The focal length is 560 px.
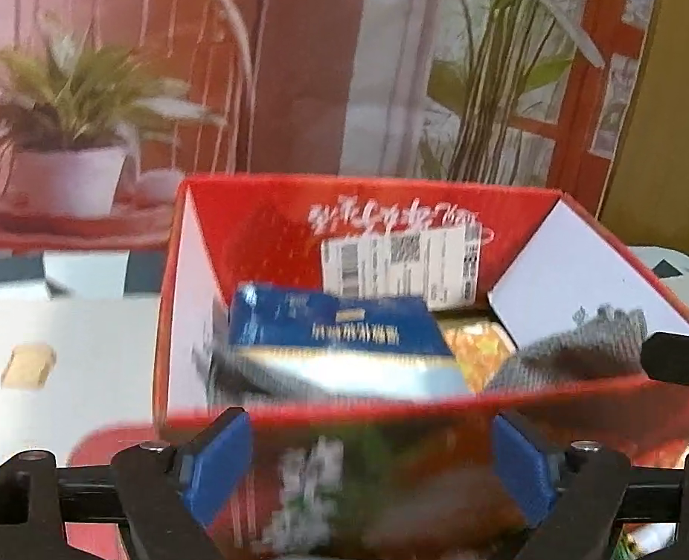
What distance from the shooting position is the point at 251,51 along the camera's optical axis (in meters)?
0.549

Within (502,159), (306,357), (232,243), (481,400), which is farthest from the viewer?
(502,159)

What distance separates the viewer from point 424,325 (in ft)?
1.177

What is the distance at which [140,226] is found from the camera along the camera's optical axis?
632mm

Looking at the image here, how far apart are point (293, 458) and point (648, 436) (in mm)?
188

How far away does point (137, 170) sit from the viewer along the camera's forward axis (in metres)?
0.595

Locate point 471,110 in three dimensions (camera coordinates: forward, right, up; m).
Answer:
(0.629, 0.149, 0.201)

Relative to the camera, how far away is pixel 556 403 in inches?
8.75

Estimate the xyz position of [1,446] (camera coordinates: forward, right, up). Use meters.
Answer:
(0.297, -0.222, -0.106)

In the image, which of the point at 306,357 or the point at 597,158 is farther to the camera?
the point at 597,158

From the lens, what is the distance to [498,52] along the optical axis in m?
0.592

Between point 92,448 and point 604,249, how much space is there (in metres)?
0.369

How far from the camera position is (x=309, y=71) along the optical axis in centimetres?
57.4

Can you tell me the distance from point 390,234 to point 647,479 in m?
0.336

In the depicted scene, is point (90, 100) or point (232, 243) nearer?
point (232, 243)

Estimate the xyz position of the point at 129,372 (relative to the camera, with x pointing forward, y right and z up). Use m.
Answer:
(0.376, -0.155, -0.066)

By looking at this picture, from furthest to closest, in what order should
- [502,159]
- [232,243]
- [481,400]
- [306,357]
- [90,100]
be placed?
[502,159], [90,100], [232,243], [306,357], [481,400]

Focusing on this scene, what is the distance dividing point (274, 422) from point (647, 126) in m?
0.686

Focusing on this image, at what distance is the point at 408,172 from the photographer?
66.3cm

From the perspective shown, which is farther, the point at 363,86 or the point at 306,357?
the point at 363,86

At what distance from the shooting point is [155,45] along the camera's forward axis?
52.1 centimetres

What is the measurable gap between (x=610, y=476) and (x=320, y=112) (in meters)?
0.570

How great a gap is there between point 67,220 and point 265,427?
1.717 ft
